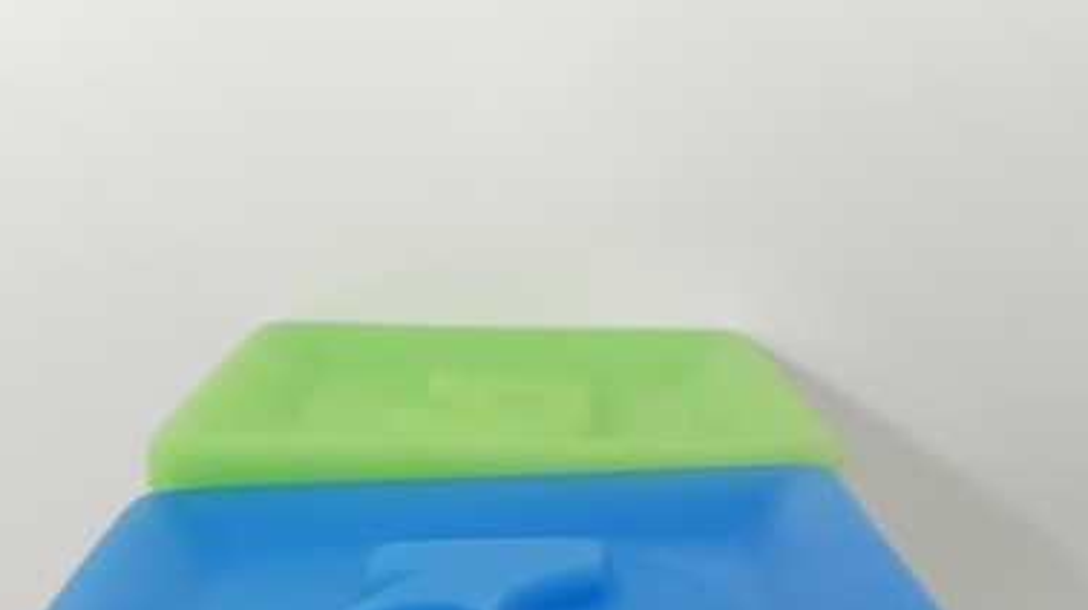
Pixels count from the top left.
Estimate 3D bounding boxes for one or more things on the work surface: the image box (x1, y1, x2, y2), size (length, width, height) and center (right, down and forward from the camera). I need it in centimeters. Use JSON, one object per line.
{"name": "green plastic block", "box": [150, 325, 838, 489], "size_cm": [5.2, 0.6, 5.0], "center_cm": [-0.3, 0.7, 13.3]}

